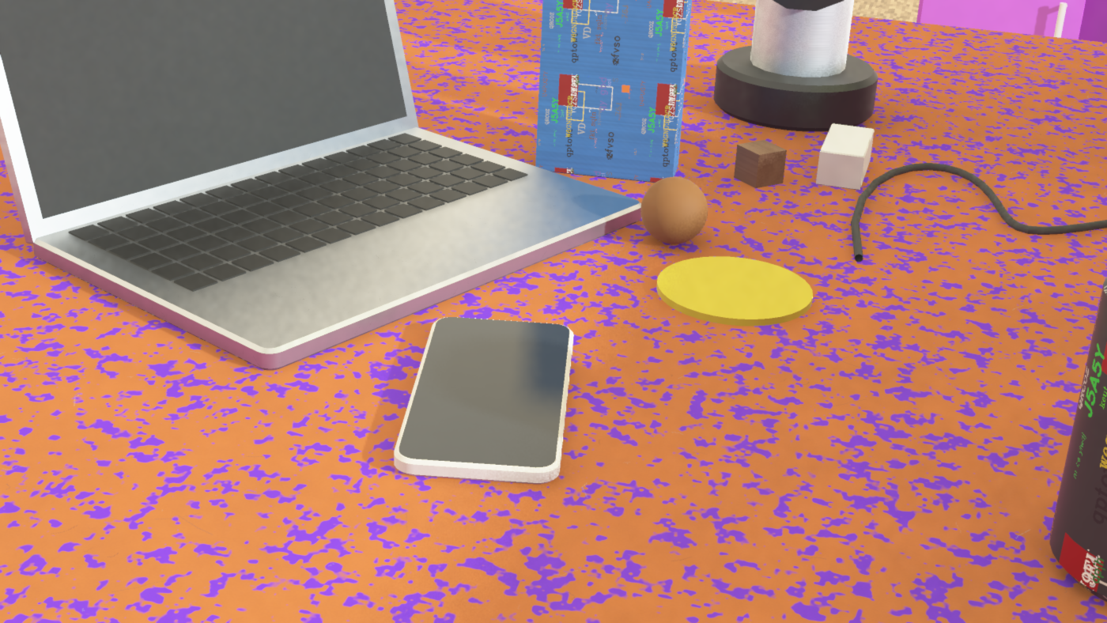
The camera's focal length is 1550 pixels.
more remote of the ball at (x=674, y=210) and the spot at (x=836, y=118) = spot at (x=836, y=118)
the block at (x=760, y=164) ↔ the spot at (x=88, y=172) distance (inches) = 17
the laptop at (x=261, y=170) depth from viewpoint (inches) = 38
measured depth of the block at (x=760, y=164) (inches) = 40
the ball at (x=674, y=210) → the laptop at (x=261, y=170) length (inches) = 10
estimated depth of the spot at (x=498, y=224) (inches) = 36
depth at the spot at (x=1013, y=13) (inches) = 99
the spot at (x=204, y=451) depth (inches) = 27
